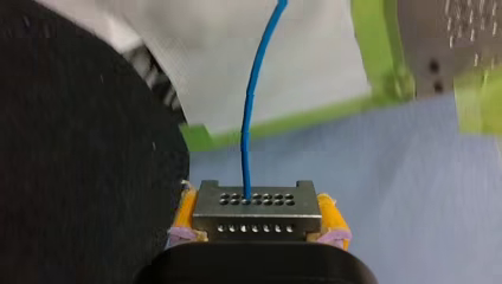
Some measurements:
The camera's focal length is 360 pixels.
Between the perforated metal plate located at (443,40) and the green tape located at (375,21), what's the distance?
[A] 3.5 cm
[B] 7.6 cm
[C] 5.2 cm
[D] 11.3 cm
[B] 7.6 cm
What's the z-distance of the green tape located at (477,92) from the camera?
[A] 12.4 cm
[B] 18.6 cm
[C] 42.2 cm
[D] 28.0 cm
[C] 42.2 cm
